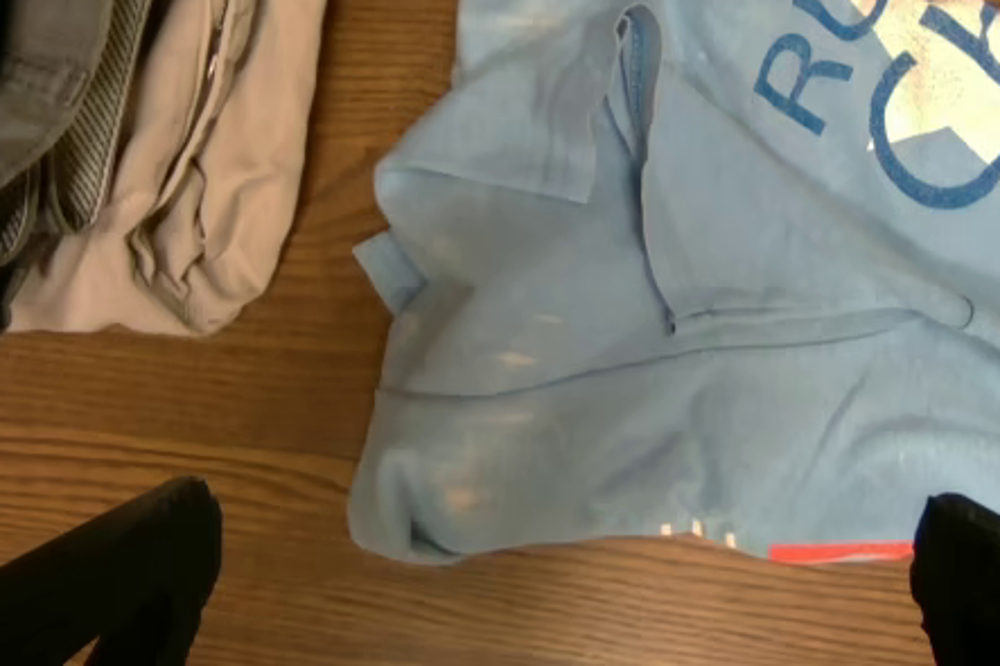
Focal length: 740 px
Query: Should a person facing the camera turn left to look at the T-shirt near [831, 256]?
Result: Yes
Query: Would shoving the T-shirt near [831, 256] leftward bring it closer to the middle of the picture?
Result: Yes
